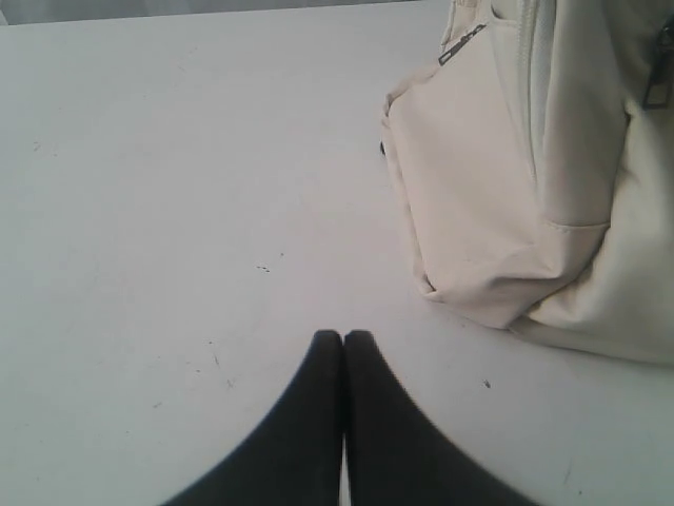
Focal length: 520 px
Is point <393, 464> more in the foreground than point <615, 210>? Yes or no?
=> yes
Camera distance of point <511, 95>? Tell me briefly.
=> Close to 8.7 inches.
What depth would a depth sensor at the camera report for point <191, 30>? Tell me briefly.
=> Around 25.5 inches.
